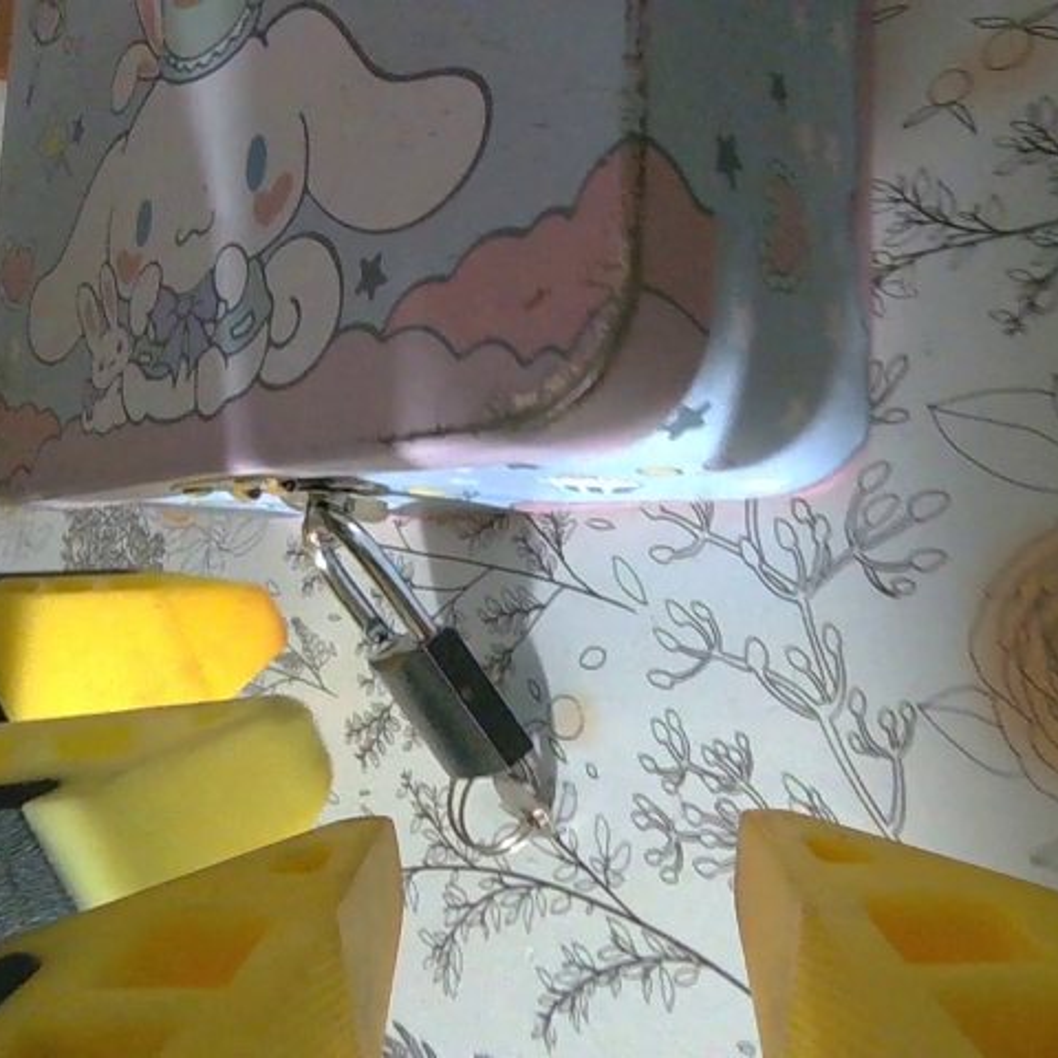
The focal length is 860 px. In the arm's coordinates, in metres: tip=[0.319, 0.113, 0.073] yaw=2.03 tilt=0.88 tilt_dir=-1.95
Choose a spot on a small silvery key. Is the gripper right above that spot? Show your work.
Small silvery key: at (527, 801)
Going straight down, the gripper lands at: (804, 793)
Offset right in the image ~ -0.059 m
Offset up in the image ~ -0.005 m
Image right, in the arm's axes = (cos(yaw), sin(yaw)) = (cos(2.03), sin(2.03)) = (-0.443, 0.896)
Image up, in the arm's axes = (-sin(yaw), cos(yaw)) = (-0.896, -0.443)
Move = offset right * image right + offset up * image up = -0.059 * (-0.443, 0.896) + (-0.005) * (-0.896, -0.443) = (0.031, -0.051) m
Target = tip + move = (0.319, 0.113) + (0.031, -0.051) = (0.350, 0.062) m
Length of the move = sqrt(0.031**2 + (-0.051)**2) = 0.060 m
Lined up (within 0.02 m)? 0.060 >= 0.02, so no
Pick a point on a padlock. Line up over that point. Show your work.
Padlock: at (446, 702)
Going straight down, the gripper lands at: (804, 793)
Offset right in the image ~ -0.056 m
Offset up in the image ~ 0.015 m
Image right, in the arm's axes = (cos(yaw), sin(yaw)) = (cos(2.03), sin(2.03)) = (-0.443, 0.896)
Image up, in the arm's axes = (-sin(yaw), cos(yaw)) = (-0.896, -0.443)
Move = offset right * image right + offset up * image up = -0.056 * (-0.443, 0.896) + 0.015 * (-0.896, -0.443) = (0.011, -0.057) m
Target = tip + move = (0.319, 0.113) + (0.011, -0.057) = (0.330, 0.056) m
Length of the move = sqrt(0.011**2 + (-0.057)**2) = 0.058 m
Already lined up (within 0.02 m)? 0.058 >= 0.02, so no
